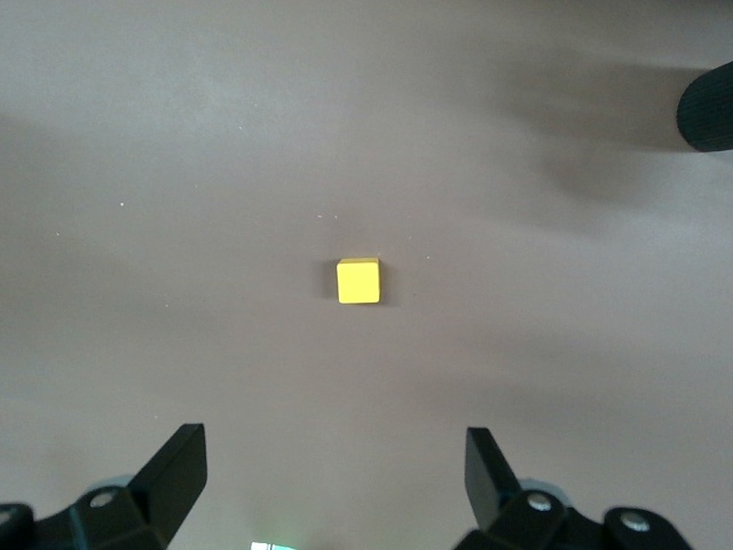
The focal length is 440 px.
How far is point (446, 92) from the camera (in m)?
0.547
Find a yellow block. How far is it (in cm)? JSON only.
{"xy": [357, 274], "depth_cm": 54.2}
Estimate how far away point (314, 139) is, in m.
0.564
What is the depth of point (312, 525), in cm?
66.6
